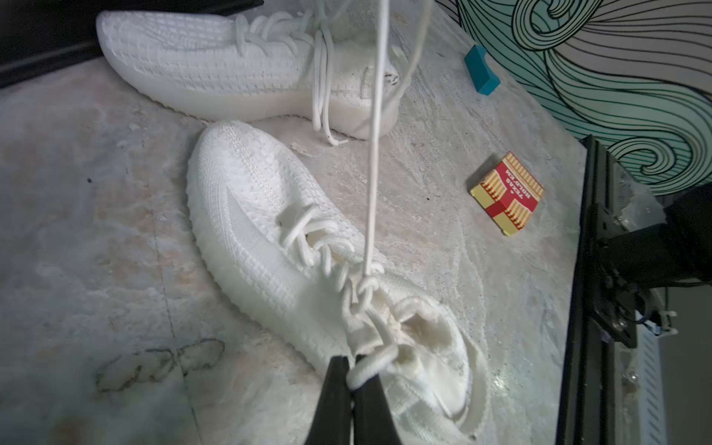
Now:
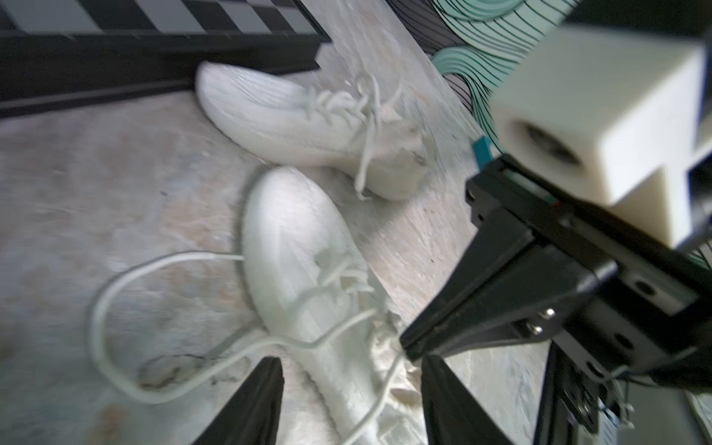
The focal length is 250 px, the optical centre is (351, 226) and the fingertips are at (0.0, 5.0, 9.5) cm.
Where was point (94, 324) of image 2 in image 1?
[30, 338]
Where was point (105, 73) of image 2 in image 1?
out of view
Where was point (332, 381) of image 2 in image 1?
[313, 348]
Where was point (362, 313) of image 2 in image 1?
[336, 268]
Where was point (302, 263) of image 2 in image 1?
[258, 226]
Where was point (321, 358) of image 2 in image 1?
[298, 327]
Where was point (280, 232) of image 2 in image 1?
[227, 196]
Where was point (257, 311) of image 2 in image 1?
[221, 289]
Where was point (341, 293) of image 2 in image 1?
[309, 251]
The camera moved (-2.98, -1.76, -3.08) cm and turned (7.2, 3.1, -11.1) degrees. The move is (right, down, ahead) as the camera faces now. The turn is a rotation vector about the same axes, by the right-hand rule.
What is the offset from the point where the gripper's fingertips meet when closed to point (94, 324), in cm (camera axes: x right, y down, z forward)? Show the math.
Match in image 1: (30, 338)
Lens distortion: small
Corrected for the turn = (30, 338) rotated by (-7.2, -3.1, 11.1) degrees = (-49, 313)
Disparity in x = -49 − 94 = -143 px
Pixels from centre = -49 − 351 = -400 px
Depth = (focal length × move right − pixels from centre × move ahead) / disparity = (250 × (-2.98) − (-400) × (-3.08)) / (-143) = (-745 − 1232) / (-143) = -1977 / (-143) = 13.8 cm
Right of the camera ≈ -14.2 cm
Down from the camera ≈ 5.1 cm
From the fingertips = (right, down, depth) − fingertips = (-14.2, 5.1, 13.8) − (0.0, 5.0, 9.5) = (-14.2, 0.1, 4.3) cm
Between the fingers? no
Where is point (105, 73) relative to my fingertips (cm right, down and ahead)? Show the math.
Match in image 1: out of view, so can't triangulate
Depth ≈ 17.0 cm
Right of the camera ≈ -16.7 cm
Down from the camera ≈ -9.9 cm
From the fingertips = (right, down, depth) − fingertips = (-16.7, -9.9, 17.0) − (0.0, 5.0, 9.5) = (-16.7, -14.9, 7.5) cm
Between the fingers? no
